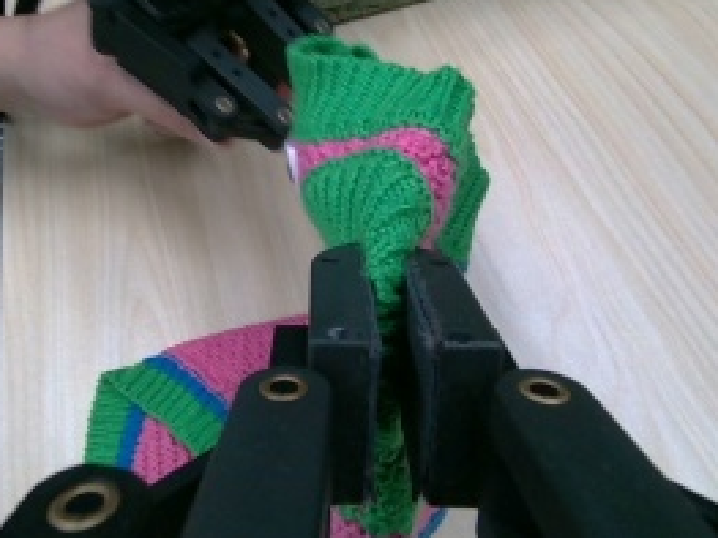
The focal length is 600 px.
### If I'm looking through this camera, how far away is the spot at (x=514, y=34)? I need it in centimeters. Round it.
about 36 cm

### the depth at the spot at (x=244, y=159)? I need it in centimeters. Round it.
about 32 cm

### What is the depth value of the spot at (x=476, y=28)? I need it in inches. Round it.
about 14 in

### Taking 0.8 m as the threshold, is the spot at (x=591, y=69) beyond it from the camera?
nope

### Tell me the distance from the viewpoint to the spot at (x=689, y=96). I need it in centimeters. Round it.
about 32 cm

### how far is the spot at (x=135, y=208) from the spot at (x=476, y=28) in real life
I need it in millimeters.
about 228 mm

